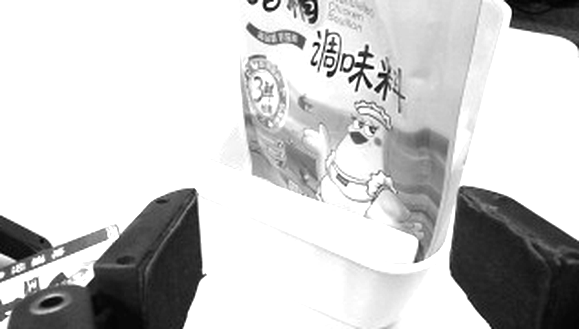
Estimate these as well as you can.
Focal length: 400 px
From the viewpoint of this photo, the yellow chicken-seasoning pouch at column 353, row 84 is 0.17 m away.
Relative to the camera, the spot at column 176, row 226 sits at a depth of 0.08 m.
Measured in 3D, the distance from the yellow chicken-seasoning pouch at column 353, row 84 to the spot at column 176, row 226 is 0.11 m.
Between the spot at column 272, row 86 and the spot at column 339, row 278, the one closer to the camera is the spot at column 339, row 278.
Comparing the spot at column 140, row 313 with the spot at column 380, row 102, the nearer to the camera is the spot at column 140, row 313.
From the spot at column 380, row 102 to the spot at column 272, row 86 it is 0.07 m.
